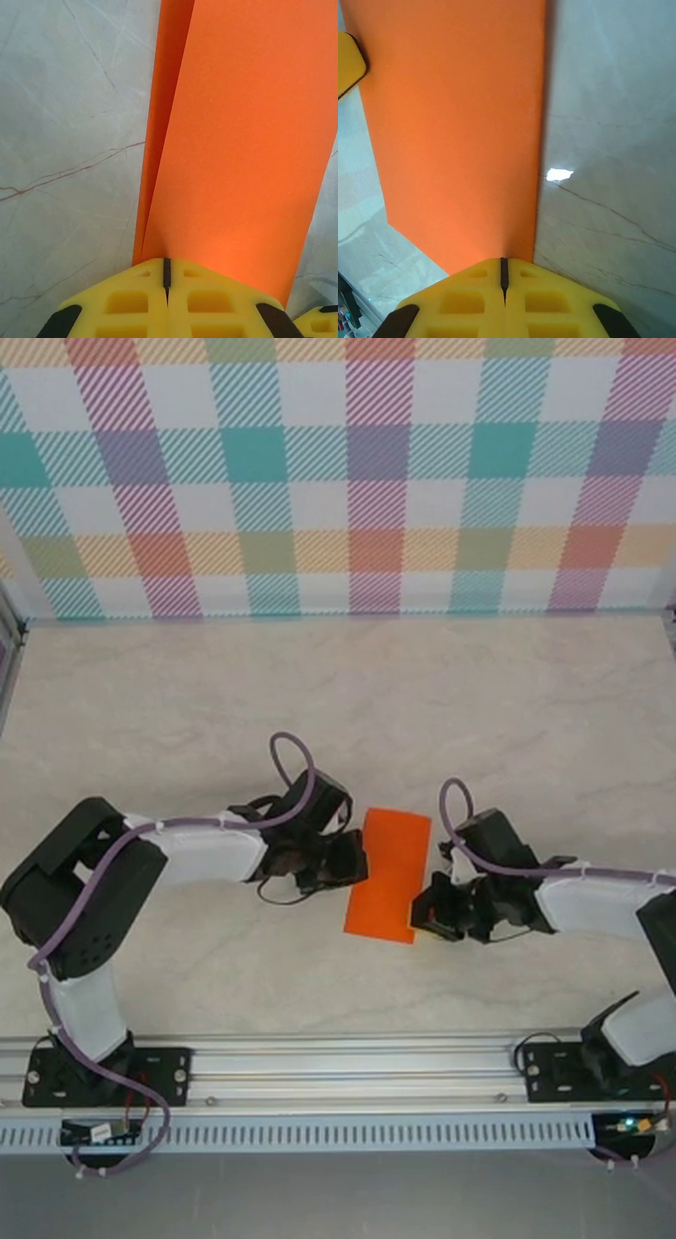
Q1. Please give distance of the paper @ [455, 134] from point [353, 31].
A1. Approximately 6.3 cm.

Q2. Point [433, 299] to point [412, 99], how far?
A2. Approximately 6.5 cm.

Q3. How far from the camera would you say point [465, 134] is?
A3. Approximately 8.3 cm.

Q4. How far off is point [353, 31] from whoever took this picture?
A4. Approximately 10.4 cm.

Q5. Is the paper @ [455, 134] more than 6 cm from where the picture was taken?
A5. Yes.

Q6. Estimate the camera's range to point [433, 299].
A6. Approximately 6.5 cm.

